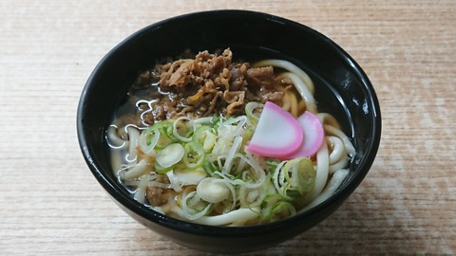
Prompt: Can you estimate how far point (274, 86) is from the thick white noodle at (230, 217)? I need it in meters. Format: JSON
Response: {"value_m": 0.118}

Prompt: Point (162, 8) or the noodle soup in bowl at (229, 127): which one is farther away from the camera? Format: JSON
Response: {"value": "point (162, 8)"}

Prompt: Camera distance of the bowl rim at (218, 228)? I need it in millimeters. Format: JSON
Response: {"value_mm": 393}

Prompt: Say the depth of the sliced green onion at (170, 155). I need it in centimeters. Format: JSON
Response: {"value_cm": 45.1}

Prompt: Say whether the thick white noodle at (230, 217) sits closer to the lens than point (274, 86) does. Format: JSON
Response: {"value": true}

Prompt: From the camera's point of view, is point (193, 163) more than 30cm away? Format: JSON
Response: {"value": true}

